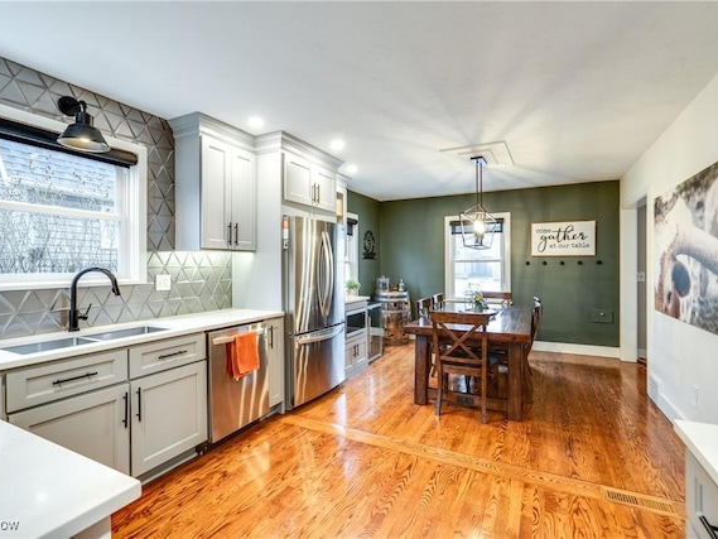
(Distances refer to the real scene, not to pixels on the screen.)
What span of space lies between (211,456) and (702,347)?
3.38 metres

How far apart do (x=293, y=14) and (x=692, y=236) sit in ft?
9.57

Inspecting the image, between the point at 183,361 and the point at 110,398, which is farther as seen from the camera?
the point at 183,361

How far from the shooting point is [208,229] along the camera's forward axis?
115 inches

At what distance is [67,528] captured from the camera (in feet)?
1.97

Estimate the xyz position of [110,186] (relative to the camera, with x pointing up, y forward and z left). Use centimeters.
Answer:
(60, 268, 178)

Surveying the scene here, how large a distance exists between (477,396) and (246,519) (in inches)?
83.0

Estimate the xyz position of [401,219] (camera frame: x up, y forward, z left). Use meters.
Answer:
(0.88, 6.60, -0.74)

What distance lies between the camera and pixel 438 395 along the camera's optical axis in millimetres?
3295

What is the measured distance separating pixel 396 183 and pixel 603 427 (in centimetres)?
368

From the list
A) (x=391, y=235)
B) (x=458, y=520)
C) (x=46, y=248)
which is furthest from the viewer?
(x=391, y=235)

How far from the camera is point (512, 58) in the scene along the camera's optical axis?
2.16 metres

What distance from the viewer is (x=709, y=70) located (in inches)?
91.1

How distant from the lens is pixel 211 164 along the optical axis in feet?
9.76

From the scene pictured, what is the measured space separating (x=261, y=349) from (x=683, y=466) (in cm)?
297

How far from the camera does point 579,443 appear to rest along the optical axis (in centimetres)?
273

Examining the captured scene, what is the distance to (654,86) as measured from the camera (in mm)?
2518

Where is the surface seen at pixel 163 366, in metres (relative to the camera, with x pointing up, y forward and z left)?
(-0.59, 2.28, 1.19)

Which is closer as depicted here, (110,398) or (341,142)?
(110,398)

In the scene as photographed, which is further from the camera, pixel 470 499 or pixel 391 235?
pixel 391 235

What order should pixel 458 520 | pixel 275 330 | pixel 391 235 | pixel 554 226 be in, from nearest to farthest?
pixel 458 520 → pixel 275 330 → pixel 554 226 → pixel 391 235

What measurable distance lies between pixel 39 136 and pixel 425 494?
10.0ft

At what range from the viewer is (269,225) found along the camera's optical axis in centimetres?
332
